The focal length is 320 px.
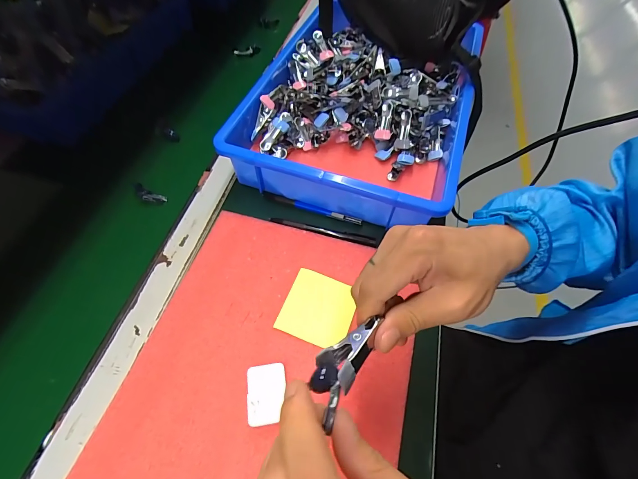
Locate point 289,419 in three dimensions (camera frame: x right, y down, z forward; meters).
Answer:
(-0.012, 0.075, 0.133)

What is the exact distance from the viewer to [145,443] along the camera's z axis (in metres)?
0.282

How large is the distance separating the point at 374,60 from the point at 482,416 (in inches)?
19.90

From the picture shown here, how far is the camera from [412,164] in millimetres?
443

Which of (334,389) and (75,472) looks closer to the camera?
(334,389)

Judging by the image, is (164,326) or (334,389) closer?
(334,389)

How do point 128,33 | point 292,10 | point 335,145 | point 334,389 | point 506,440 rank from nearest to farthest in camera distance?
1. point 334,389
2. point 506,440
3. point 335,145
4. point 128,33
5. point 292,10

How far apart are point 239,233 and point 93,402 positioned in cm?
22.4

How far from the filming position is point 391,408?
303mm

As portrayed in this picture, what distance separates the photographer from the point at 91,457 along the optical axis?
275 millimetres

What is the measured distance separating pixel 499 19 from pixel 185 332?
165.7cm

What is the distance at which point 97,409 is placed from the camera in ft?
0.999

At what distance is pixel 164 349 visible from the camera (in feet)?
1.068

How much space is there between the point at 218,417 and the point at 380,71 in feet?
1.652

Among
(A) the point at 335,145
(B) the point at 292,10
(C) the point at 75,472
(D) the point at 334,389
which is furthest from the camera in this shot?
(B) the point at 292,10

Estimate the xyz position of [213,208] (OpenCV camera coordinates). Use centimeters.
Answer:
(-14.3, -4.1, 43.2)

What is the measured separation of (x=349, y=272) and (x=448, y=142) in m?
0.243

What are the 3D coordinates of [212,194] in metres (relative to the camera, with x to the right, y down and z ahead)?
(-0.148, -0.062, 0.444)

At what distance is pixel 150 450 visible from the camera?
280mm

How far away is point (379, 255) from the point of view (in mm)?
223

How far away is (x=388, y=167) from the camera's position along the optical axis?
453mm

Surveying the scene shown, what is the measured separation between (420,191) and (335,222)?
4.69 inches

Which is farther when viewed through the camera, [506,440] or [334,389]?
[506,440]
